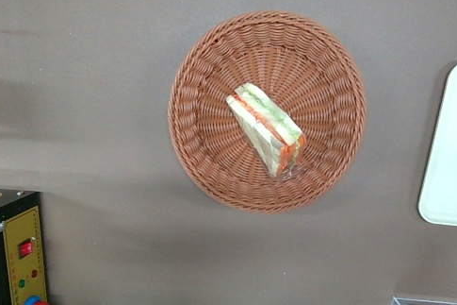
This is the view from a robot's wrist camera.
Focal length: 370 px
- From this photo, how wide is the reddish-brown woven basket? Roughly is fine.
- 29 centimetres.
